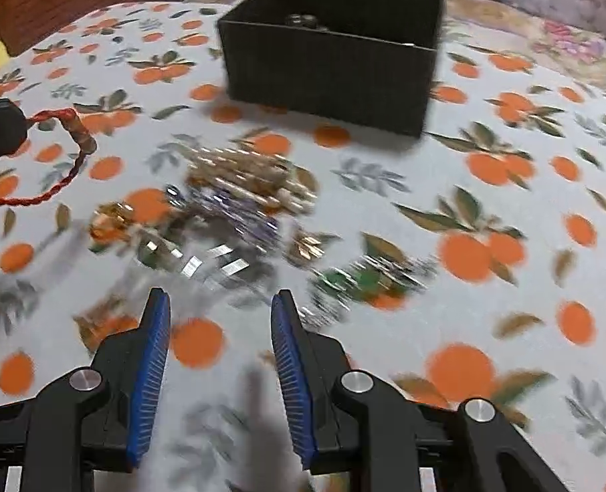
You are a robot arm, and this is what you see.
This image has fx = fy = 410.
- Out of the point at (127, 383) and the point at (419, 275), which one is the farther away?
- Of the pair the point at (127, 383) and the point at (419, 275), the one farther out is the point at (419, 275).
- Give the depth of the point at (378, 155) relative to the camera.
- From where the picture was taken, the point at (378, 155) is about 21.9 cm away.
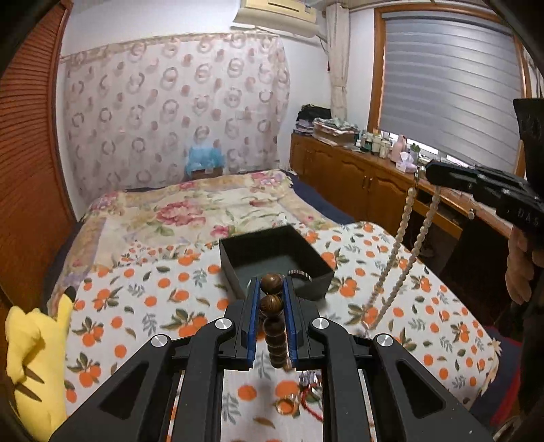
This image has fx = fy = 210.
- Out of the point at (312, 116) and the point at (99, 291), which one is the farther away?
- Of the pair the point at (312, 116) and the point at (99, 291), the one farther out is the point at (312, 116).
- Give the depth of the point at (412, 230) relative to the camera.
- From where the picture was taken, the point at (412, 230) is about 133.8 cm away.
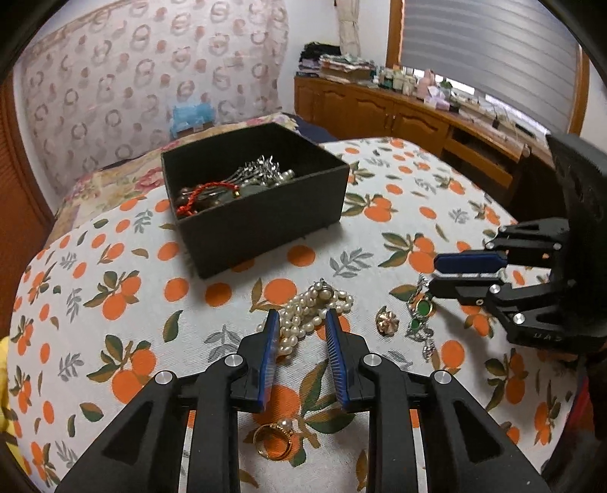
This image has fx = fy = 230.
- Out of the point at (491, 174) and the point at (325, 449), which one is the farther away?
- Of the pair the point at (491, 174) and the point at (325, 449), the one farther out is the point at (491, 174).
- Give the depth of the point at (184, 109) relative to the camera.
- From where the picture was taken, the point at (184, 109) is about 142.1 cm away.
